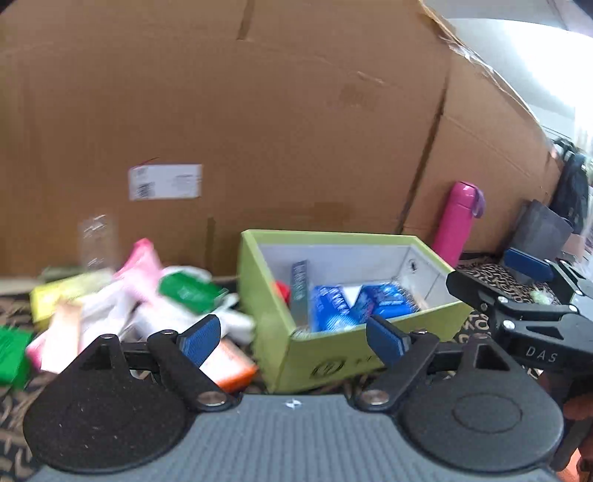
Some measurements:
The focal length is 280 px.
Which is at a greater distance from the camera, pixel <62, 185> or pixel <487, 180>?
Between pixel <62, 185> and pixel <487, 180>, the one lying at greater depth is pixel <487, 180>.

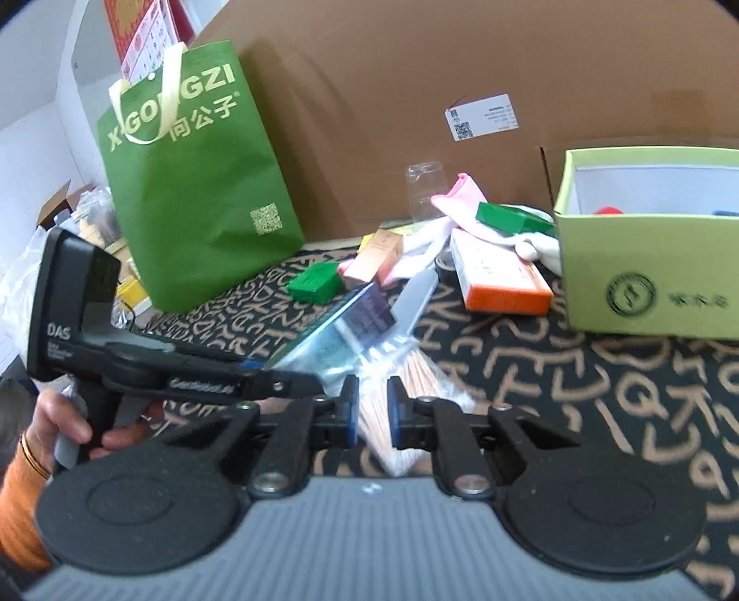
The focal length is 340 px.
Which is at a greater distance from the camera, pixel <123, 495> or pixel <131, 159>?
Between pixel <123, 495> and pixel <131, 159>, the one lying at greater depth is pixel <131, 159>.

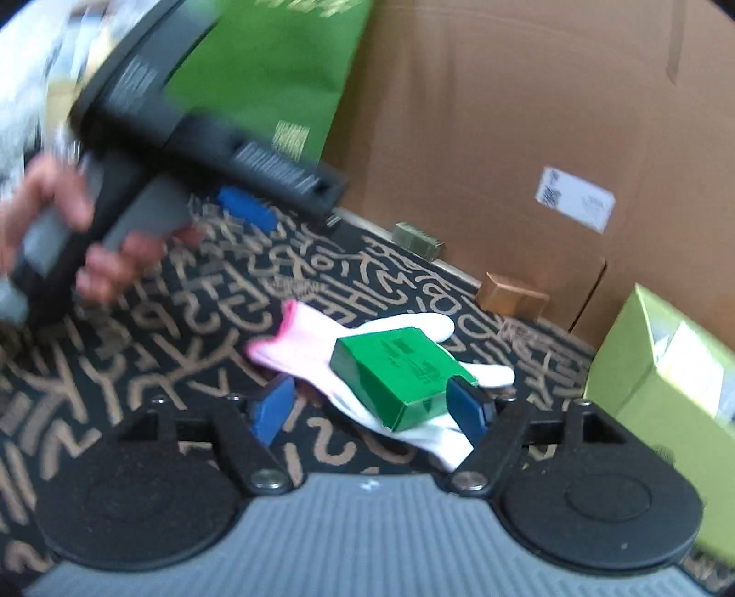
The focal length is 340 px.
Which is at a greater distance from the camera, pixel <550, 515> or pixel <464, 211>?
Between pixel <550, 515> and pixel <464, 211>, the one lying at greater depth is pixel <464, 211>.

